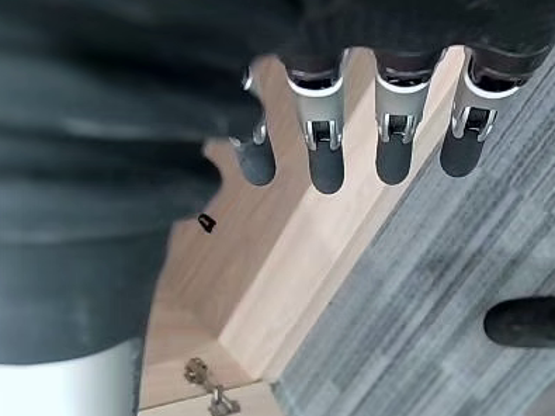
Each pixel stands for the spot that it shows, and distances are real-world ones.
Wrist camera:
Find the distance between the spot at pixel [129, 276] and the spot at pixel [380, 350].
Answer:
63.3 cm
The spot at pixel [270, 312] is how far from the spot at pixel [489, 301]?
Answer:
31.7 cm
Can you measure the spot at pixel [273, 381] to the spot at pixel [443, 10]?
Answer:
71.6 cm
